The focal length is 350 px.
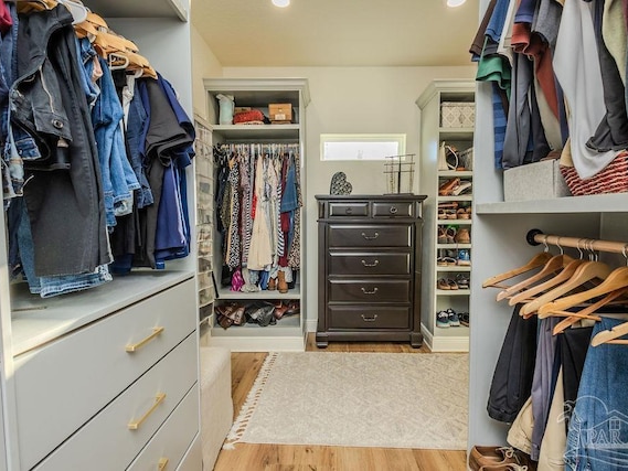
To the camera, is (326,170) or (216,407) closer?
(216,407)

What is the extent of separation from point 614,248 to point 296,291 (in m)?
2.28

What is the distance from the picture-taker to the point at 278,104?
2.80 meters

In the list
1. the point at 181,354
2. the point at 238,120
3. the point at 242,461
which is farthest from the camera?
the point at 238,120

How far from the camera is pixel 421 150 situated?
3113 millimetres

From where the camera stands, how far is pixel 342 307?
282cm

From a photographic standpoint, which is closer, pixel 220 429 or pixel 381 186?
pixel 220 429

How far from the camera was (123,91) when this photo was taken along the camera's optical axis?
1103 mm

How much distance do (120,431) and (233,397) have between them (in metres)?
1.32

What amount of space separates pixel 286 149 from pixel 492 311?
1987 millimetres

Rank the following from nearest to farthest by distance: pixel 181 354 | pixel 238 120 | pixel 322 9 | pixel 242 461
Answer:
pixel 181 354 → pixel 242 461 → pixel 322 9 → pixel 238 120

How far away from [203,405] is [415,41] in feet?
9.26

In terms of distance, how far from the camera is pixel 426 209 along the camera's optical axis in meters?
2.98

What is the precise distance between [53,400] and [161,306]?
0.44m

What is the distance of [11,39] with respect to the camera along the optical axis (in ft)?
2.40

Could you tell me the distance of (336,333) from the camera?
2841 millimetres

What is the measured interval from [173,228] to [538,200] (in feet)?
3.71

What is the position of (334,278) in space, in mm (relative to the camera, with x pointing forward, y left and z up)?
(2814, -174, -347)

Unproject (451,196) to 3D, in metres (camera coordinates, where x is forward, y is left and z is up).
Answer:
(2.71, -1.09, 0.30)

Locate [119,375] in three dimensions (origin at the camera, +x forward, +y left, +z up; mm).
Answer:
(912, 493, -357)

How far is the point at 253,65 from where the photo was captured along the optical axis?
3179 mm

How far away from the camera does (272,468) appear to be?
5.05 feet

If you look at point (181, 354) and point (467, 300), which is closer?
point (181, 354)
